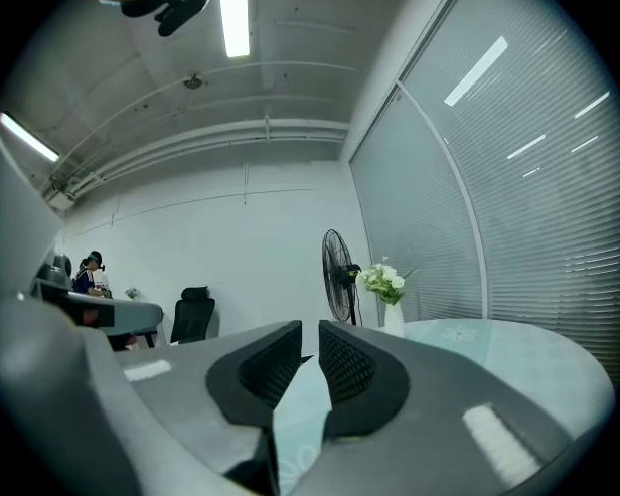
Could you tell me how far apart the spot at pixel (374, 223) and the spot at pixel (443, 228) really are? Roughly 755 millimeters.
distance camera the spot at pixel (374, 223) It's 1471 millimeters away.
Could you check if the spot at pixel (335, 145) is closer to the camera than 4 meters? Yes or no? Yes
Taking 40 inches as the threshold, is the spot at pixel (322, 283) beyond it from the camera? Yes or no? Yes
